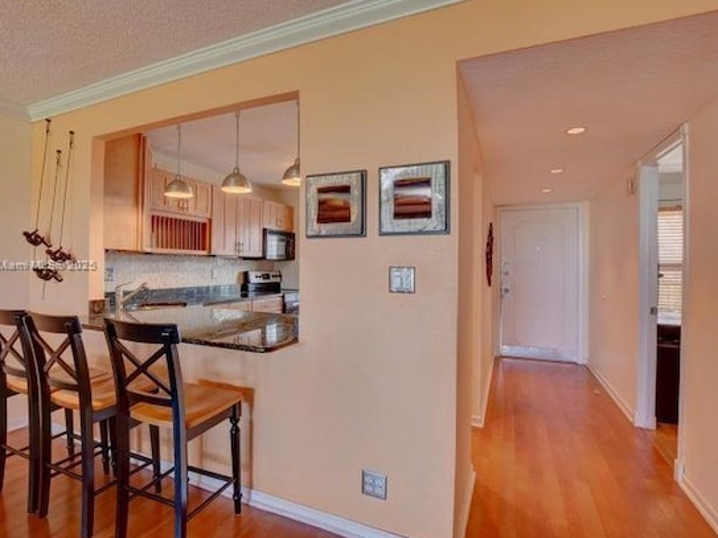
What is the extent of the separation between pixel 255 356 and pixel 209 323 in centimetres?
42

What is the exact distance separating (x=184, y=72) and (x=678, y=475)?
3731 millimetres

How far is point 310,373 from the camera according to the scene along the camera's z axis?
75.2 inches

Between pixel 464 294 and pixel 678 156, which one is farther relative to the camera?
pixel 678 156

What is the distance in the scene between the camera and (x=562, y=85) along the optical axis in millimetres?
1820

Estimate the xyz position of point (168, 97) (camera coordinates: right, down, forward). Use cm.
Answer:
(-112, -101, 228)

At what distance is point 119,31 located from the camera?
1.88 meters

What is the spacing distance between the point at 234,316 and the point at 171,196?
1.41 m

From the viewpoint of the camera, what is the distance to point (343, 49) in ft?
6.02

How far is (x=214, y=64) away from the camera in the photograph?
2.11 metres

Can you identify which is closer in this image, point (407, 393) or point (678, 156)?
point (407, 393)

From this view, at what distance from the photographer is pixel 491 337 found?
4.72 m

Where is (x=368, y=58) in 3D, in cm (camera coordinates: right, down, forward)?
(4, -94, 178)

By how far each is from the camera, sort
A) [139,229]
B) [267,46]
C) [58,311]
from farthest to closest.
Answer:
[139,229] → [58,311] → [267,46]

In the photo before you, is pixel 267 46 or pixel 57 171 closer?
pixel 267 46

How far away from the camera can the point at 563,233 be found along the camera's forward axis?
5.37 meters

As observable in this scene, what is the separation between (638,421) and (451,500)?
2.46m

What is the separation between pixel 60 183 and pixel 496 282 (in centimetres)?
485

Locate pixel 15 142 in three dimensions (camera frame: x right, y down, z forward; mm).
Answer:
(-2555, -943, 2810)

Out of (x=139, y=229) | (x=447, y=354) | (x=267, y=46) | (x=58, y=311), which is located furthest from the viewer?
(x=139, y=229)

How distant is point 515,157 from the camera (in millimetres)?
3056

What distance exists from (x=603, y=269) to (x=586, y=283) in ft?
3.07

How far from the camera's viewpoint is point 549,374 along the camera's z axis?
4.79 m
